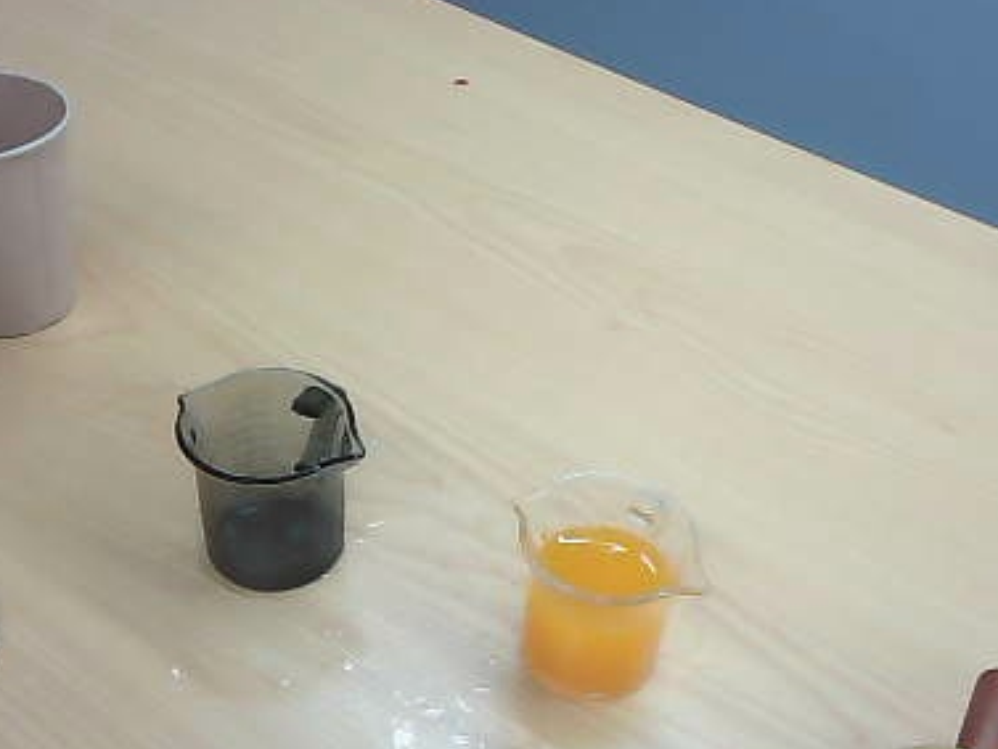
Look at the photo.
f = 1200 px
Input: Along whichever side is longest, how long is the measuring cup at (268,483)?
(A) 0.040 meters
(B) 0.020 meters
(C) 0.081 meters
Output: C
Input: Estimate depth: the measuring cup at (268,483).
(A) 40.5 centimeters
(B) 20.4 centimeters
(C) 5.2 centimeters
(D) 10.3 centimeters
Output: A
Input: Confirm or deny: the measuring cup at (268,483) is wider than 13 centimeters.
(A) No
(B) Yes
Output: A
